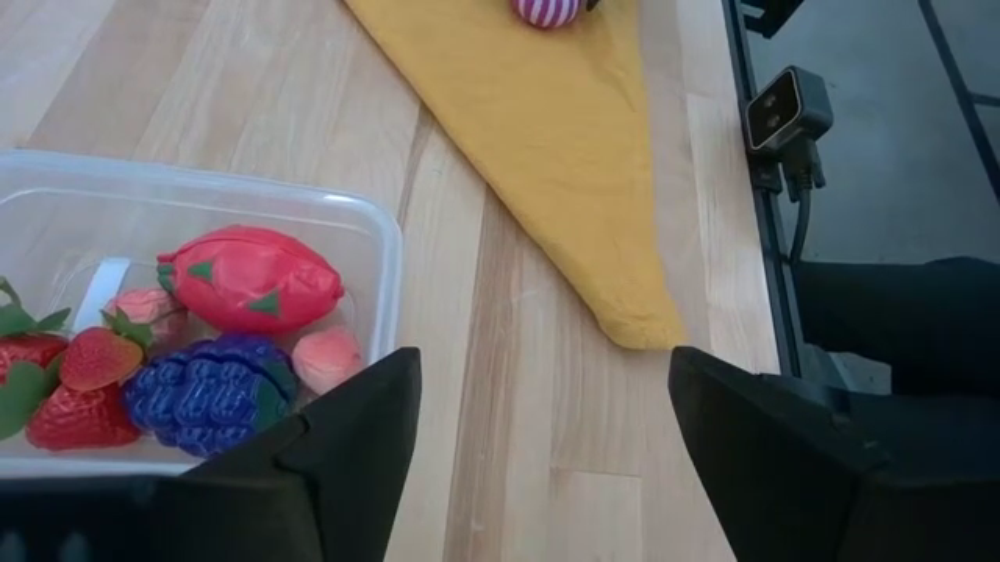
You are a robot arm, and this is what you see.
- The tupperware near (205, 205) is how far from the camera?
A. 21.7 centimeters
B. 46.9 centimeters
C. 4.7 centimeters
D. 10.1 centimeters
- A
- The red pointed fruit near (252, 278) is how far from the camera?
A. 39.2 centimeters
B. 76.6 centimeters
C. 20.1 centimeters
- C
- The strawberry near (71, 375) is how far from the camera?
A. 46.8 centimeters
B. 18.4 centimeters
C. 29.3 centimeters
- B
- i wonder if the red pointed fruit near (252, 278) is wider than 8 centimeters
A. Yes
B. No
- B
